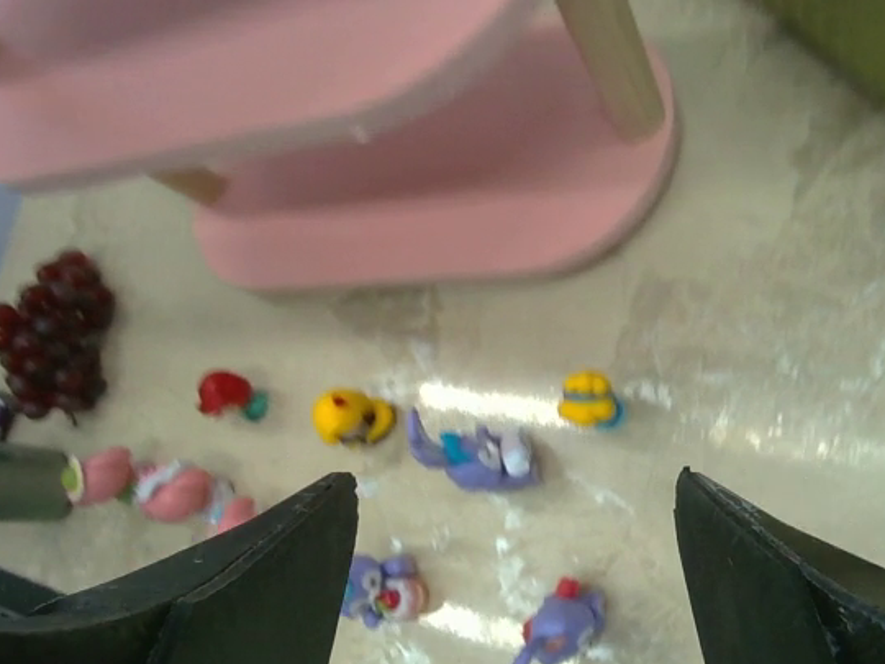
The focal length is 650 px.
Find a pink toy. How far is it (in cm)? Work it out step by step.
Location: (176, 491)
Edges: (156, 518), (166, 465)
Apparent size = √((166 − 156)² + (518 − 465)²) = 54 px
Actual size ≈ 3.9 cm
Distance from the camera = focal length × actual size ÷ apparent size = 650 × 3.9 ÷ 54 = 46.9 cm
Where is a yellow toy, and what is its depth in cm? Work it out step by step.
Location: (351, 418)
Edges: (312, 416), (395, 416)
Apparent size = 395 − 312 = 83 px
Actual size ≈ 5.5 cm
Distance from the camera = focal length × actual size ÷ apparent size = 650 × 5.5 ÷ 83 = 43.1 cm
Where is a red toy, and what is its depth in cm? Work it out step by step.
Location: (223, 392)
Edges: (198, 391), (268, 399)
Apparent size = √((268 − 198)² + (399 − 391)²) = 70 px
Actual size ≈ 5.1 cm
Distance from the camera = focal length × actual size ÷ apparent size = 650 × 5.1 ÷ 70 = 47.4 cm
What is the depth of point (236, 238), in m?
0.505
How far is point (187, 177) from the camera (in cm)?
49.6
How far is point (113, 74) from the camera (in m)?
0.317
